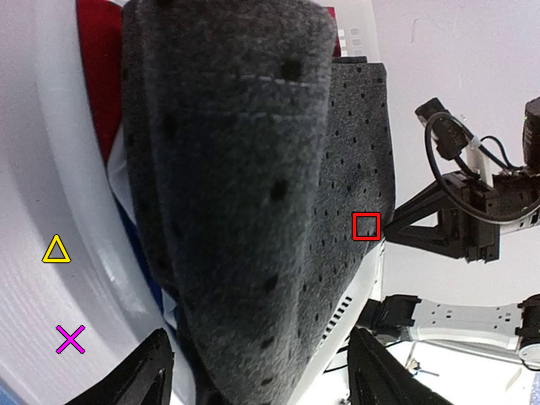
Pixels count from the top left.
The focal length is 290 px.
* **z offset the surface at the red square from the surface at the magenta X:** 69 mm
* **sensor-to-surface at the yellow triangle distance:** 146 mm
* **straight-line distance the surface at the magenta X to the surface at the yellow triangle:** 68 mm
